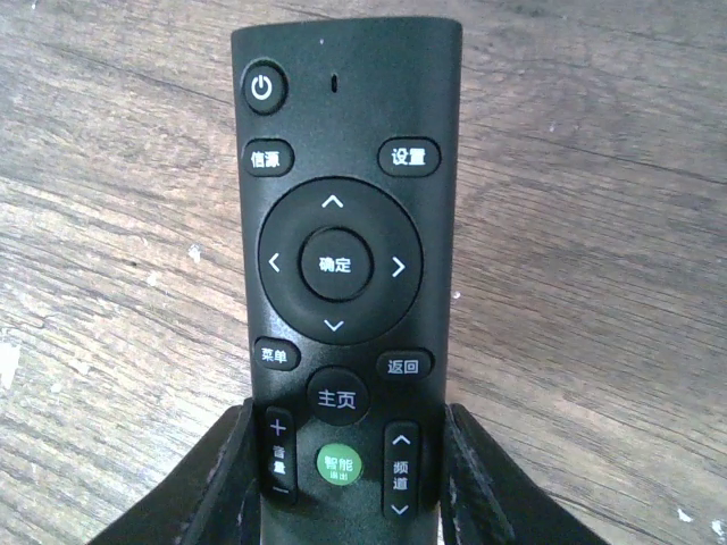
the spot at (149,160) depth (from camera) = 7.6 inches.
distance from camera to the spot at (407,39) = 2.7 inches.
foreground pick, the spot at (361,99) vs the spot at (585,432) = The spot at (361,99).
